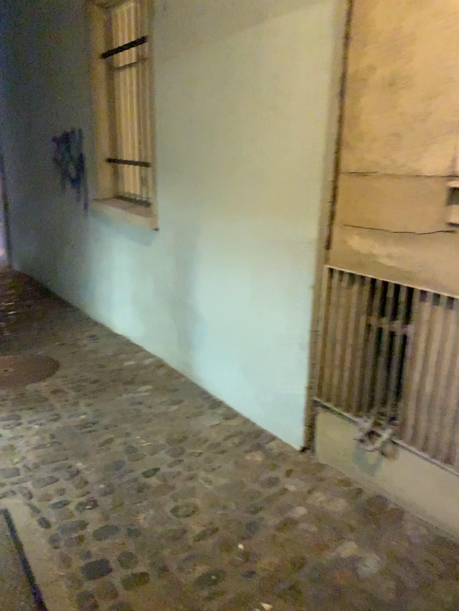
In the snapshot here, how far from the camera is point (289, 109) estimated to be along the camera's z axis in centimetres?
211

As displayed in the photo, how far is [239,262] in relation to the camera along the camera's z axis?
262 centimetres

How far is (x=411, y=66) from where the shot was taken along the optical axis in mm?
1680

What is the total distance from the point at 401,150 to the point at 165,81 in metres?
1.85

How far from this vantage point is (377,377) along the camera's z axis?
2037 millimetres

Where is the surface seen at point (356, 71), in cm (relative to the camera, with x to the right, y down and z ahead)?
(47, -83, 186)

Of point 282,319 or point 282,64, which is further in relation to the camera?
point 282,319

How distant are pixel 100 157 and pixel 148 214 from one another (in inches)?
45.9

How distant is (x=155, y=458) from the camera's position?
2396mm

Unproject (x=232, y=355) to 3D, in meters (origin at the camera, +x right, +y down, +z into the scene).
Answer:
(0.02, 0.31, 2.80)

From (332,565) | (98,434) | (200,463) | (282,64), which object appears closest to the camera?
(332,565)

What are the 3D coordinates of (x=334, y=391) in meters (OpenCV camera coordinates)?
(0.46, 0.40, 2.20)

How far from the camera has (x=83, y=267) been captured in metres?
4.92

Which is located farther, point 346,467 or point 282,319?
point 282,319

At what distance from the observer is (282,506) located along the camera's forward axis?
201 cm

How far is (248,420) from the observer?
271 centimetres

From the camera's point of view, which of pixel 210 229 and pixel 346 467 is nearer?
pixel 346 467

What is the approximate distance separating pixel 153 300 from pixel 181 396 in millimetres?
896

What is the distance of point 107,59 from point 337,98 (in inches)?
112

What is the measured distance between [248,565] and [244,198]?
5.26ft

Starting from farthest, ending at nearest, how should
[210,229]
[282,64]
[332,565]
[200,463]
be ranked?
[210,229] → [200,463] → [282,64] → [332,565]

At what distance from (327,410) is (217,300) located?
0.93m

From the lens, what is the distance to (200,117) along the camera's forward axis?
9.10 ft
